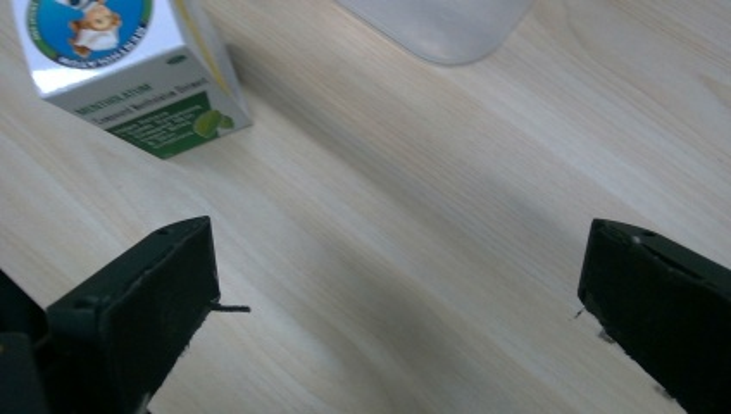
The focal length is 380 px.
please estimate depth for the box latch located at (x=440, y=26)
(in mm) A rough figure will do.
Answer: roughly 177mm
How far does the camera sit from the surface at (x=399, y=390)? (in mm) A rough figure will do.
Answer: roughly 151mm
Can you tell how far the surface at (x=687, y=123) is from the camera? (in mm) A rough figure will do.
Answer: roughly 164mm
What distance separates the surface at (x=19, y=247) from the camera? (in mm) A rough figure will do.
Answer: roughly 168mm
